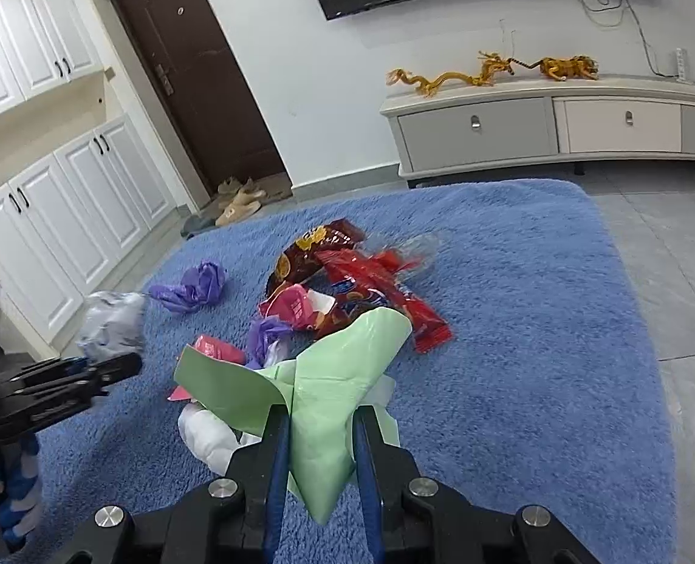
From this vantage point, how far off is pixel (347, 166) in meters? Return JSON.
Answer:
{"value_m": 1.73}
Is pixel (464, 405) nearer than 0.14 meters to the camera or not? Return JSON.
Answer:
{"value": false}
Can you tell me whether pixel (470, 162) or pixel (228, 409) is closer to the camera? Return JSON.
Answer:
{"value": "pixel (228, 409)"}
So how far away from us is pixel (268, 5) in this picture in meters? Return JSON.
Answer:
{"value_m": 1.28}
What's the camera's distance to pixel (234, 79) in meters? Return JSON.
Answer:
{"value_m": 2.07}
